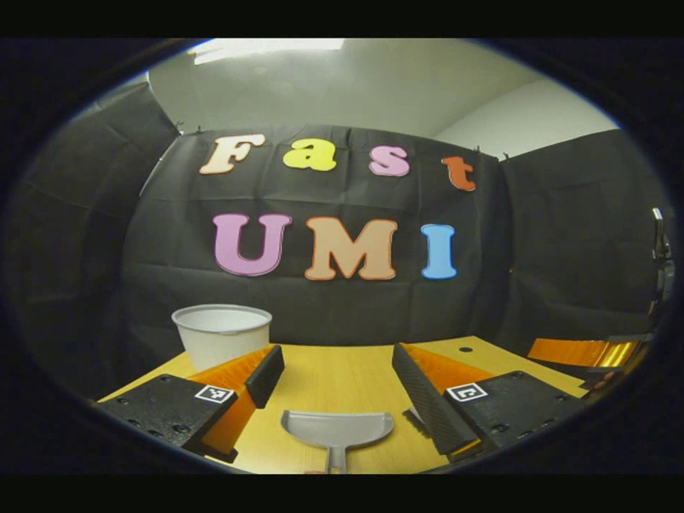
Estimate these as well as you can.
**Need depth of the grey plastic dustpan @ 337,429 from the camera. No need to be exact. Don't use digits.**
Twenty-one centimetres

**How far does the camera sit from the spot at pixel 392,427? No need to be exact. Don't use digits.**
Twenty-one centimetres

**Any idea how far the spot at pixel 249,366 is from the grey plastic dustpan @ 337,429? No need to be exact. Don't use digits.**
Twenty-two centimetres

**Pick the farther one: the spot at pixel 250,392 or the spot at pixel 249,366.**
The spot at pixel 249,366

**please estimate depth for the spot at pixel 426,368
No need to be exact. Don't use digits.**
Ten centimetres

